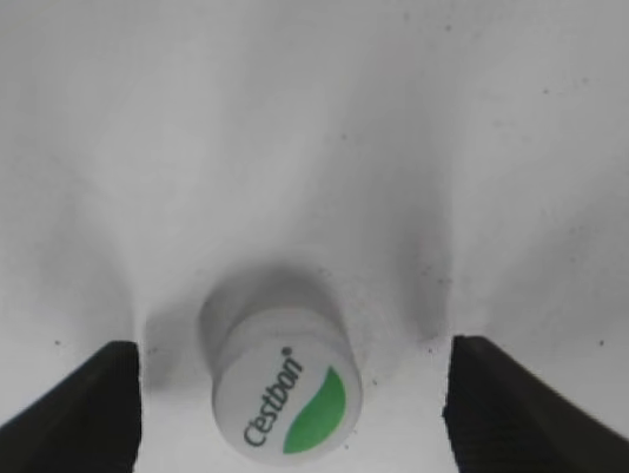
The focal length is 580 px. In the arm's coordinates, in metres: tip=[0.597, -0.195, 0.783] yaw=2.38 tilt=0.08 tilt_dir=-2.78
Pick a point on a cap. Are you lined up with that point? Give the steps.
Cap: pixel (280, 393)
Going straight down, the gripper lands at: (298, 383)
Error right in the image ≈ -0.004 m
Error up in the image ≈ 0.002 m
Image right, in the arm's axes = (cos(yaw), sin(yaw)) = (cos(2.38), sin(2.38)) = (-0.724, 0.690)
Image up, in the arm's axes = (-sin(yaw), cos(yaw)) = (-0.690, -0.724)
Move = error right * image right + error up * image up = -0.004 * (-0.724, 0.690) + 0.002 * (-0.690, -0.724) = (0.002, -0.004) m
Target = tip + move = (0.597, -0.195) + (0.002, -0.004) = (0.599, -0.199) m
Length of the move = sqrt(0.002^2 + (-0.004)^2) = 0.004 m
Lined up (within 0.02 m)? 0.004 < 0.02, so yes
